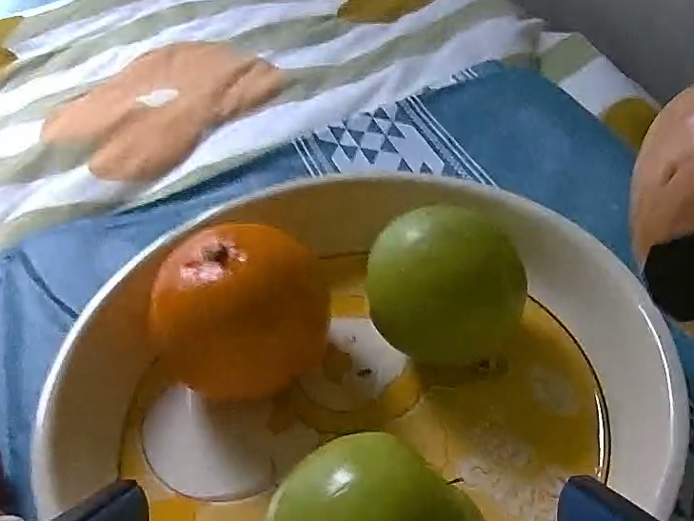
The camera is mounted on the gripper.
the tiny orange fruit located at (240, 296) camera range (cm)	21.4
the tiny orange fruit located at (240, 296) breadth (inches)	2.3
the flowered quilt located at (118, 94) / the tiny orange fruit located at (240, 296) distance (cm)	69.2
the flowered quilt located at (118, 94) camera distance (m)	0.799
